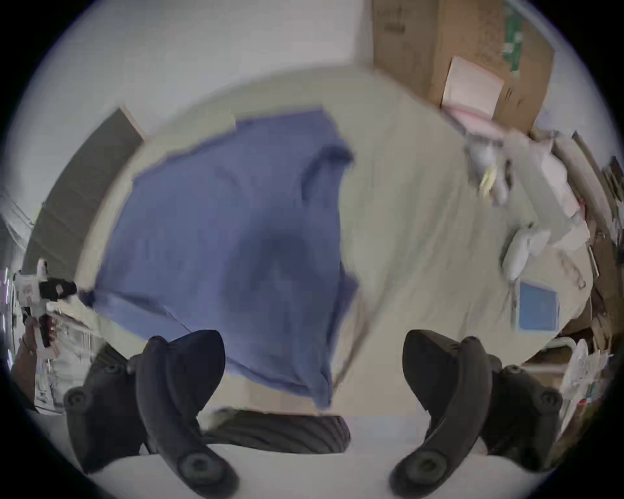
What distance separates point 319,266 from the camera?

approx. 19.9 centimeters

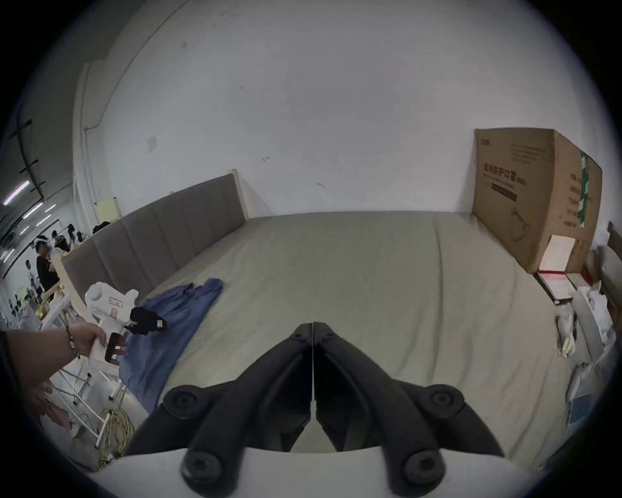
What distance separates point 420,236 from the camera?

approx. 65.9 centimeters

